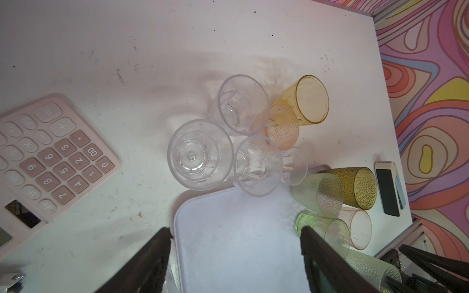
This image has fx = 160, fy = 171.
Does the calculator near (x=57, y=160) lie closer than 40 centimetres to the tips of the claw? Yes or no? yes
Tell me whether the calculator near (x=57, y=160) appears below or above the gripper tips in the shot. above
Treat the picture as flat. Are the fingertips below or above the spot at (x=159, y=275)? above
